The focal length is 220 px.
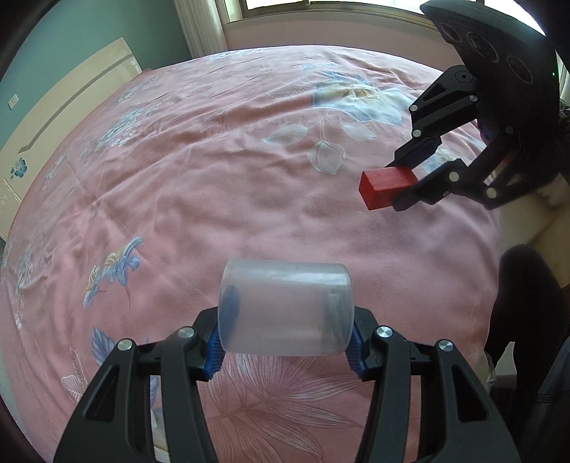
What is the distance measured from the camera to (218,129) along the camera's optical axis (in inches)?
12.69

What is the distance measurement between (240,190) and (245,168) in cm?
3.6

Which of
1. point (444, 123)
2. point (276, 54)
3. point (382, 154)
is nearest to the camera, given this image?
point (444, 123)

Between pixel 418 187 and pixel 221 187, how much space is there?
212mm

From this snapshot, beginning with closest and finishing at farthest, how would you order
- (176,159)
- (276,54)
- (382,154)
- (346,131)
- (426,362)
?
(426,362) → (382,154) → (346,131) → (176,159) → (276,54)

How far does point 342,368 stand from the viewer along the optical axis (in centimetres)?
13.5

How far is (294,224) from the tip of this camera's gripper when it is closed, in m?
0.094

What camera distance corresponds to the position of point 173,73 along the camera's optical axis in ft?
2.419

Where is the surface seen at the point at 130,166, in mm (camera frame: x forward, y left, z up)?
(328, 307, 137)

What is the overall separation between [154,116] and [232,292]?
0.588m

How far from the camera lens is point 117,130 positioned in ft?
1.575

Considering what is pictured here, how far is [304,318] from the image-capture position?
0.082 metres

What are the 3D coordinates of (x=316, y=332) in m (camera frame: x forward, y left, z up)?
(0.081, -0.011, -0.038)

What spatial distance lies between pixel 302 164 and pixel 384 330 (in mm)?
215

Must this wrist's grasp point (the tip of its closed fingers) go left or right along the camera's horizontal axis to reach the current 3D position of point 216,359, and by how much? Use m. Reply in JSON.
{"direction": "left", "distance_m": 0.028}

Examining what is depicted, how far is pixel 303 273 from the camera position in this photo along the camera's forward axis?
9.2 centimetres

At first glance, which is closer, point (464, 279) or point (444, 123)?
point (444, 123)

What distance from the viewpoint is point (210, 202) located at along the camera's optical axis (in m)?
0.241

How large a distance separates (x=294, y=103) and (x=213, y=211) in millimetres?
239

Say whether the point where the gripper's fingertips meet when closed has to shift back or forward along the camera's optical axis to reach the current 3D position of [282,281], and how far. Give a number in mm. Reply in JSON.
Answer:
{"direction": "back", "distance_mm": 42}

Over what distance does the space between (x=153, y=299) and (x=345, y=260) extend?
0.192m

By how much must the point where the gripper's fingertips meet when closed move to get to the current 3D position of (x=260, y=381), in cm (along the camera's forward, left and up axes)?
(0.8, 2.1, -7.5)

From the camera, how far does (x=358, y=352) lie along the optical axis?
7.1 centimetres

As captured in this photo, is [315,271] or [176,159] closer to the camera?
[315,271]

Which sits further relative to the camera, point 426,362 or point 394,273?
point 394,273

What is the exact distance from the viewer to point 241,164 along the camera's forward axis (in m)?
0.266

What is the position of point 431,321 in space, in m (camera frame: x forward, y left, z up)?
(0.138, -0.116, -0.068)
